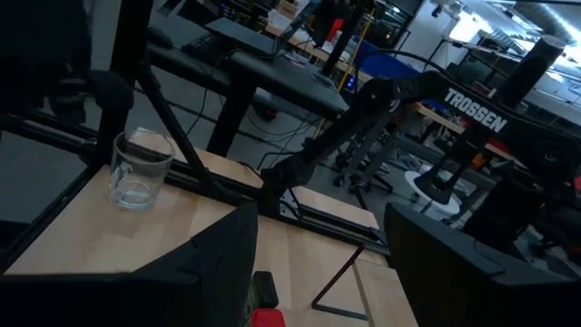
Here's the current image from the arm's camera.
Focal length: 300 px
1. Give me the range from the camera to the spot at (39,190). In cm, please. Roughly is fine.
Approximately 133 cm.
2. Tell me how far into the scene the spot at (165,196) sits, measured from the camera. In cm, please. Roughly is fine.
Approximately 62 cm.
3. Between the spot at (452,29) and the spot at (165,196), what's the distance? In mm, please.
About 5984 mm apart.
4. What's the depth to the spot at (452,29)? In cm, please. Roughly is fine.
Estimated at 515 cm.
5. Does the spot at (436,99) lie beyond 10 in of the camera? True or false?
true
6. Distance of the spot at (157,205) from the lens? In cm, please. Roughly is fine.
Roughly 59 cm.
